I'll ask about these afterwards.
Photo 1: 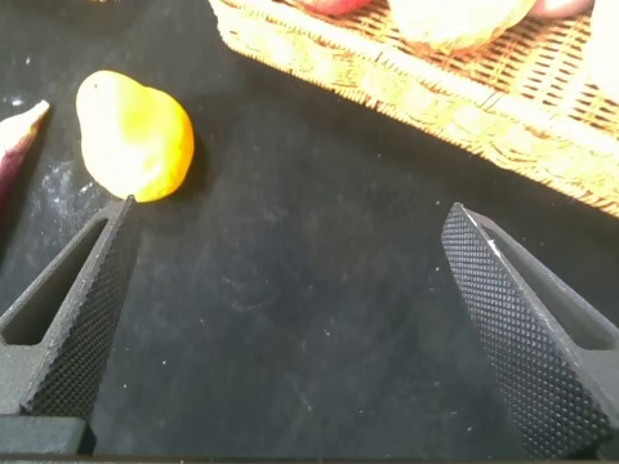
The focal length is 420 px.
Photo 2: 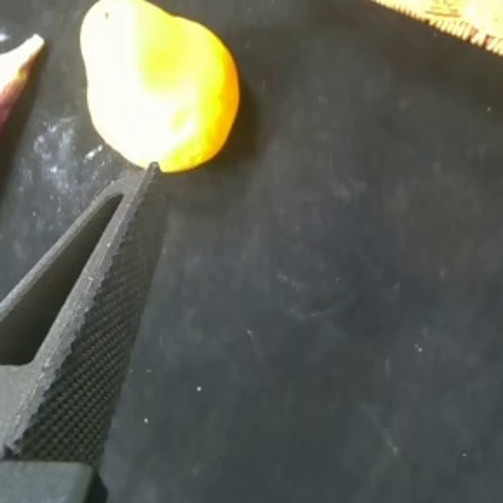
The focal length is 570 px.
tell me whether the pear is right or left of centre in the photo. left
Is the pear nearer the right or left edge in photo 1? left
